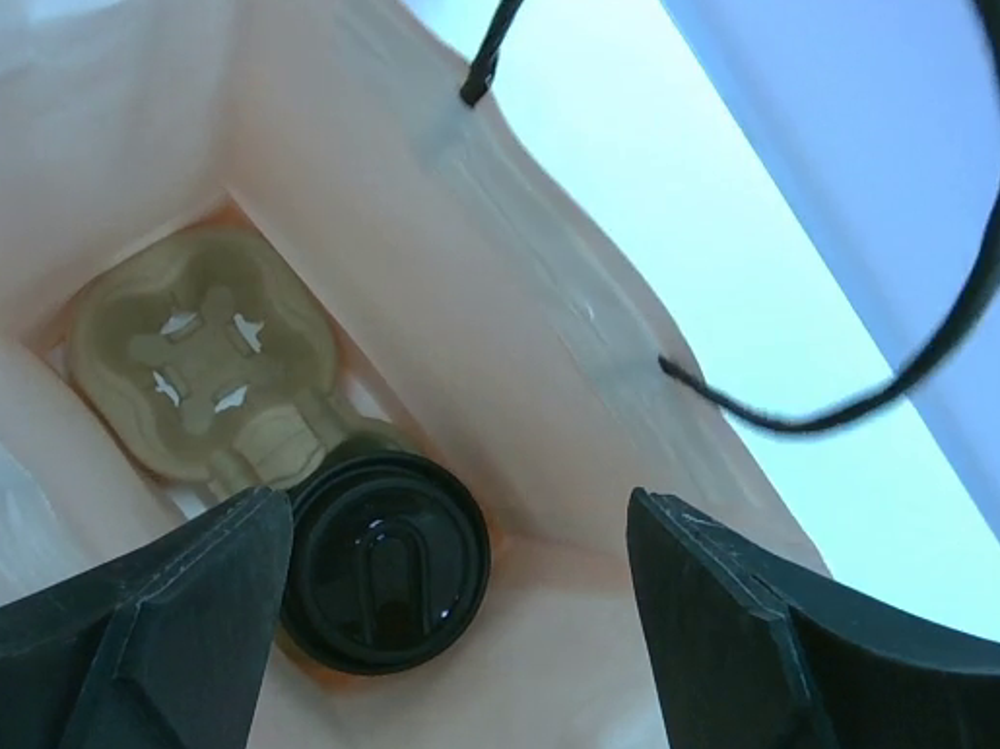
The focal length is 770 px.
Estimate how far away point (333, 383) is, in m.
0.37
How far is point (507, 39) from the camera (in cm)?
48.9
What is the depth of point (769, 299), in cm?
54.4
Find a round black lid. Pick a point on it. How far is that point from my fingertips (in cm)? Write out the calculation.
Where the fingertips would meet: pixel (444, 470), depth ≈ 14.9 cm
Round black lid: pixel (389, 575), depth ≈ 29.6 cm
Forward = object depth - fingertip depth = 29.6 - 14.9 = 14.7 cm
Right of the fingertips ≈ -2.4 cm
Down from the fingertips ≈ 5.9 cm
Straight-line distance = √(forward² + right² + down²) = √(14.7² + (-2.4)² + 5.9²) = 16.0 cm
